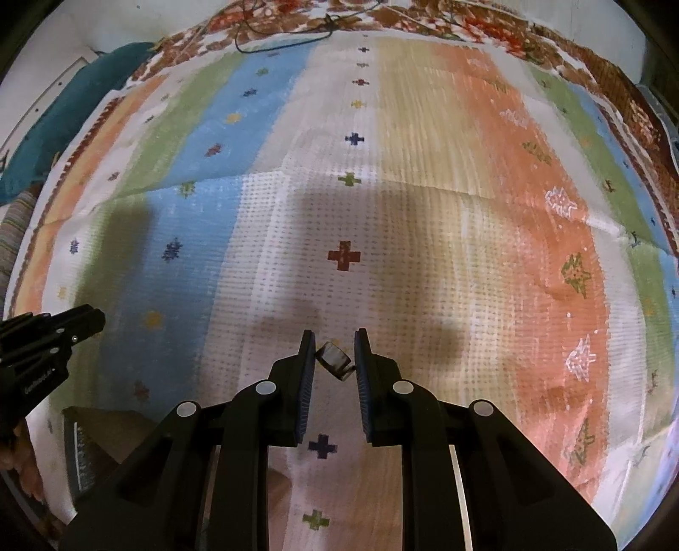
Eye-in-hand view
the depth at point x=264, y=191?
1) 4.2 centimeters
2) 18.8 centimeters
3) 8.9 centimeters
Answer: 2)
Work out how far point x=520, y=191 is from the camera's viewpoint.
1) 29.8 centimeters
2) 17.3 centimeters
Answer: 2)
hey which is further back, point x=238, y=73 or point x=397, y=96
1) point x=238, y=73
2) point x=397, y=96
Answer: 1)
Depth of point x=503, y=251 from the viewer?
1) 7.2 centimeters
2) 15.6 centimeters
Answer: 2)
Which of point x=476, y=413 and point x=175, y=222 is at the front, depth-wise?
1) point x=175, y=222
2) point x=476, y=413
Answer: 2)
Calculate the distance from point x=238, y=73 to point x=476, y=413.
1) 27.2 centimeters
2) 80.7 centimeters
3) 139.1 centimeters
4) 46.9 centimeters
Answer: 4)
What distance separates point x=520, y=191 from point x=397, y=96?
1) 27.7 centimeters
2) 16.3 centimeters
Answer: 2)
Please compute the straight-line distance between point x=503, y=251 and point x=264, y=191.
1) 18.2 centimeters
2) 30.8 centimeters
Answer: 1)
